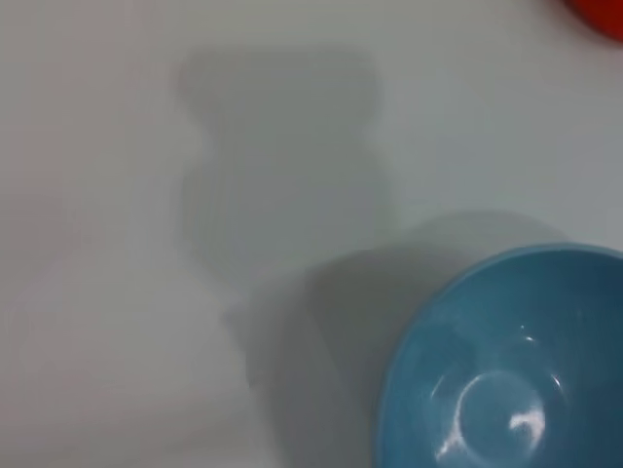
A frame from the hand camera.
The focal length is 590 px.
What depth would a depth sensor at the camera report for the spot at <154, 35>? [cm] 30.2
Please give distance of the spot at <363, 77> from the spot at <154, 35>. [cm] 10.8
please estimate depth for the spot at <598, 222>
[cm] 29.9
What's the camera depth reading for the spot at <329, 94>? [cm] 30.2
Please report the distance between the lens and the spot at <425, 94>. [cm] 30.5
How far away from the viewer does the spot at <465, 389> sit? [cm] 26.6
